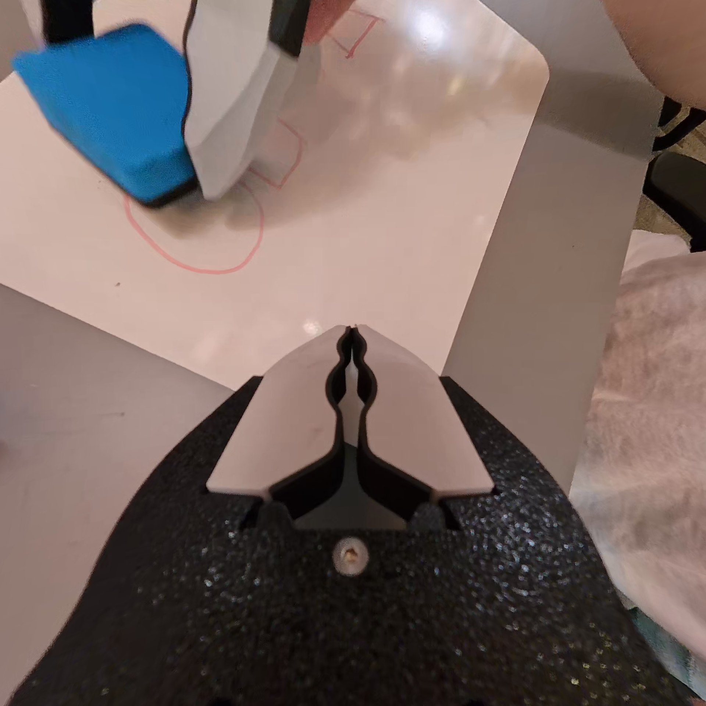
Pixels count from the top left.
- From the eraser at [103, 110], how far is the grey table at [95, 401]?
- 101 mm
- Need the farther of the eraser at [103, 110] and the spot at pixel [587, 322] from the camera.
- the spot at pixel [587, 322]
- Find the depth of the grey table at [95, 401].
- 116 mm
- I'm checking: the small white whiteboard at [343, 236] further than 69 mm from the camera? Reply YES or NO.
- YES
